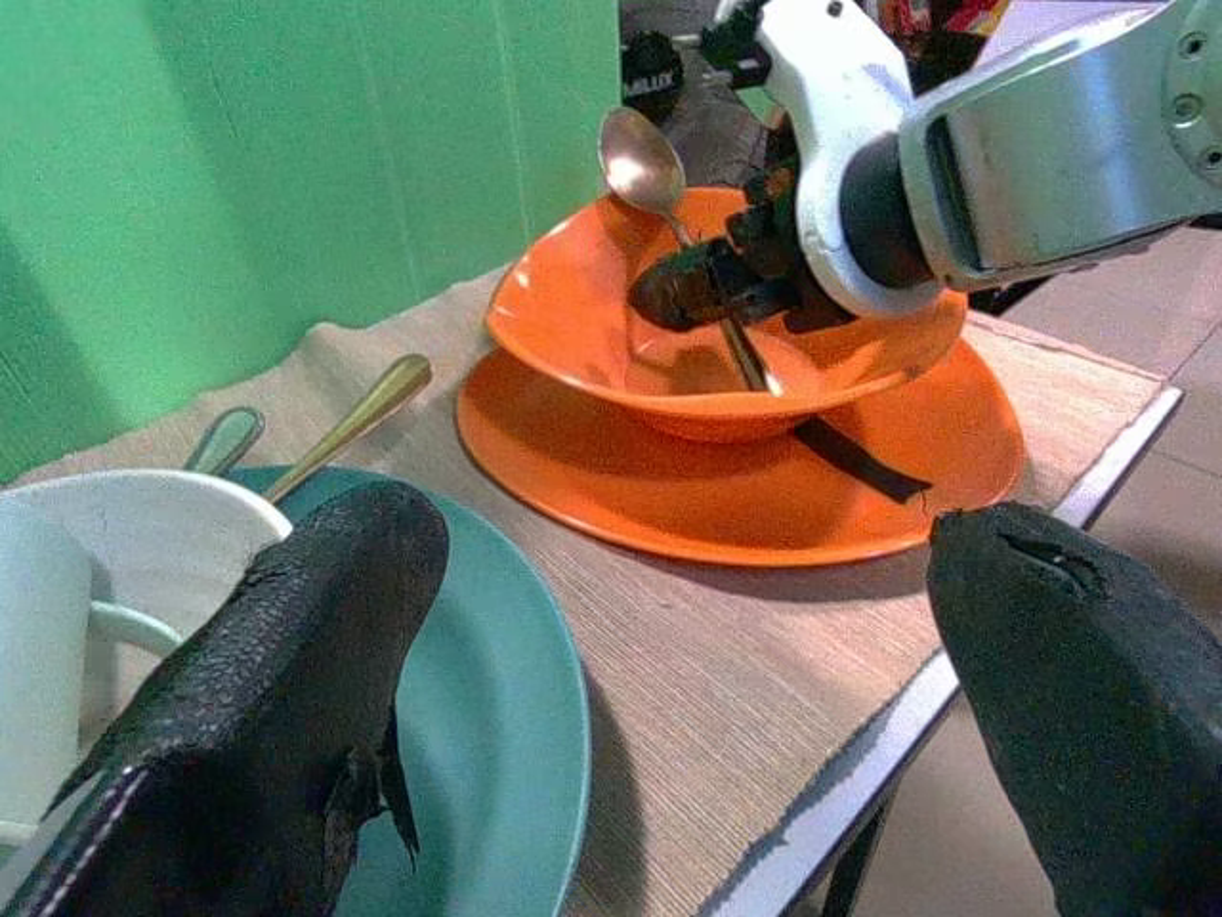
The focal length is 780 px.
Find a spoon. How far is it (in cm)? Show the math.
Location: (409, 373)
Edge pixels: (295, 487), (424, 358)
Apparent size = √((424 - 295)² + (487 - 358)²) = 182 px
Real size ≈ 6.3 cm
Distance from the camera = focal length × real size / apparent size = 780 × 6.3 / 182 = 27.0 cm
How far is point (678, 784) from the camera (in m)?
0.204
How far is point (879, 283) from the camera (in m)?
0.224
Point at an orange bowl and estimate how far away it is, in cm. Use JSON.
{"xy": [562, 314], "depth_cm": 32.2}
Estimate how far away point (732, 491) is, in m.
0.281
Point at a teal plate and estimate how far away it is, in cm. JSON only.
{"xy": [493, 715], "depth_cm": 20.3}
